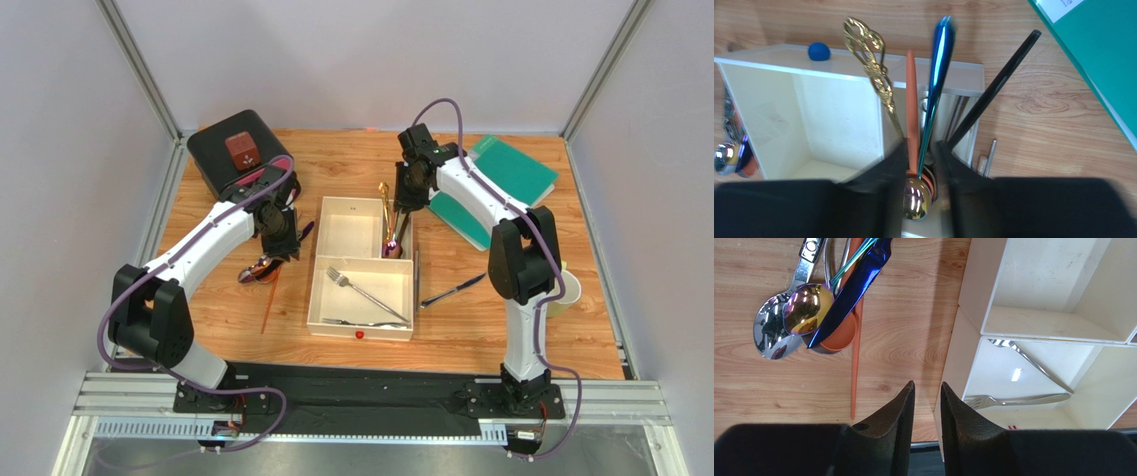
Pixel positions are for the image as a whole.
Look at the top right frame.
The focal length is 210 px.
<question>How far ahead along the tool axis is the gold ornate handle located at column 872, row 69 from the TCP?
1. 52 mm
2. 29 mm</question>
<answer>2</answer>
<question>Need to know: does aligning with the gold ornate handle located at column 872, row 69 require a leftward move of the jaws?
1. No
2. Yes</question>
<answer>2</answer>
